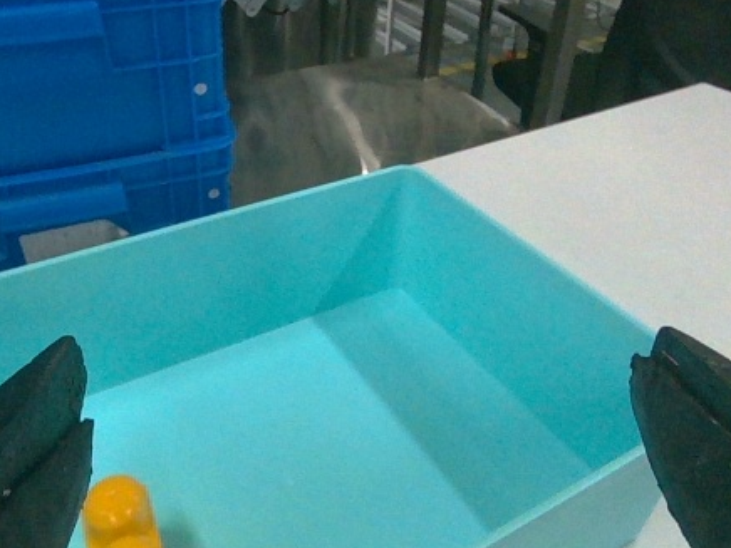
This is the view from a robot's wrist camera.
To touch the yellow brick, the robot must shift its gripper 8.6 centimeters left, 19.5 centimeters down and 9.7 centimeters forward.
